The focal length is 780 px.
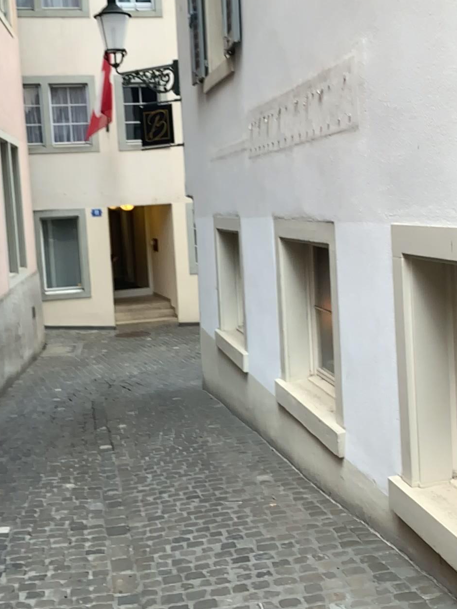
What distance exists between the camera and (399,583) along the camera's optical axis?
3327 mm

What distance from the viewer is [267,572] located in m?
3.56

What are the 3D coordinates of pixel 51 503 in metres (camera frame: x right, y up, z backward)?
(-1.08, -1.21, -4.82)

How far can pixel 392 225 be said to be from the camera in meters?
3.29

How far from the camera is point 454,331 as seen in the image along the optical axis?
3.53 meters

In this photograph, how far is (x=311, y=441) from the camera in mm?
4813

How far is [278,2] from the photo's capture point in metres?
4.58

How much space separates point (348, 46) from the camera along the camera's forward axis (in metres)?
3.75

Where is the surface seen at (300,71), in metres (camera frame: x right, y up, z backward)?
(0.41, 1.32, -4.38)

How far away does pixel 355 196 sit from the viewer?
382 cm

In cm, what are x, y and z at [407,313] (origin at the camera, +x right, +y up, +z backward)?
(77, -4, -344)

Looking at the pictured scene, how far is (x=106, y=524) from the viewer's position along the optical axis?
14.3ft
